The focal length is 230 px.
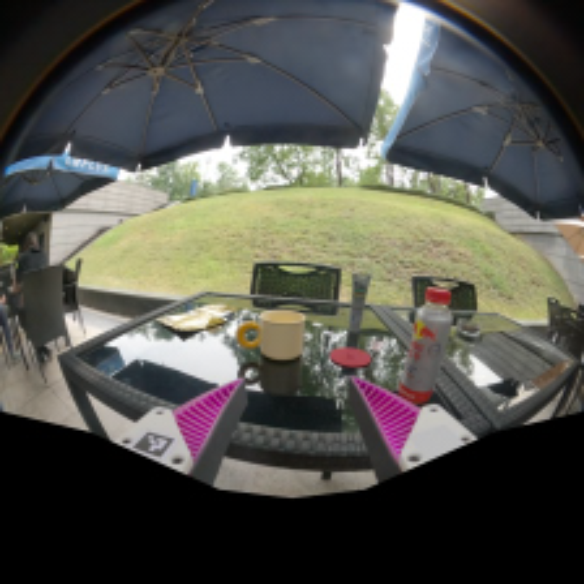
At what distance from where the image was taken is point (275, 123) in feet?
5.343

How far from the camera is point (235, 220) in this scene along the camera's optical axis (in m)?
4.305

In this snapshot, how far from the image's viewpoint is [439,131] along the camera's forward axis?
4.098 ft

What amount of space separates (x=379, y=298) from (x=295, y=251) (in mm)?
1548

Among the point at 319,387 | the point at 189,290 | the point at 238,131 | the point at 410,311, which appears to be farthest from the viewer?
the point at 189,290

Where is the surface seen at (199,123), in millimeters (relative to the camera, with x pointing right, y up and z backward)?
(-887, 1597, -1582)

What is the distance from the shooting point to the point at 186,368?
374 mm

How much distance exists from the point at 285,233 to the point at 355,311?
3556 mm

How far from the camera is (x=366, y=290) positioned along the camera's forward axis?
1.991 ft

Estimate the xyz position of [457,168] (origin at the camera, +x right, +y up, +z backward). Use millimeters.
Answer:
(1660, 1240, -1554)

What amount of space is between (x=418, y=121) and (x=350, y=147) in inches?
27.23

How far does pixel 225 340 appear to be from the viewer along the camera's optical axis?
0.527 meters

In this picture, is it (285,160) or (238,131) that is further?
(285,160)

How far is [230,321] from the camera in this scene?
2.172ft

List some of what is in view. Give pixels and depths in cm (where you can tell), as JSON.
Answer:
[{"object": "glass tabletop", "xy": [157, 353]}, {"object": "grassy slope", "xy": [314, 235], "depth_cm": 388.5}]

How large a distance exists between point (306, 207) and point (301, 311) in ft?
12.439

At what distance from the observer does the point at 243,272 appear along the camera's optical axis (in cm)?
364.8

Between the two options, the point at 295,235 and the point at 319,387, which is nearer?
the point at 319,387
